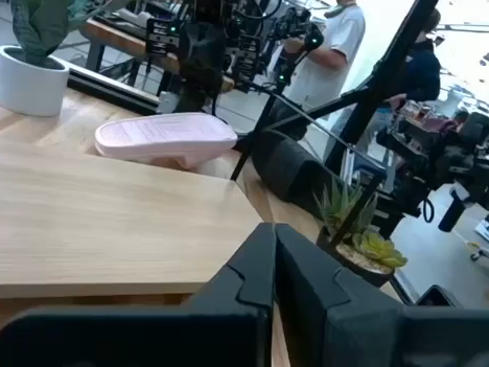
Give me the side offset to the pink slide, measured from the fingertips. Report lengths in mm. A rough figure will do.
left: 106 millimeters
Along the approach axis only, how far from the fingertips to the pink slide? Report lengths in mm. A rough figure will do.
432 millimeters
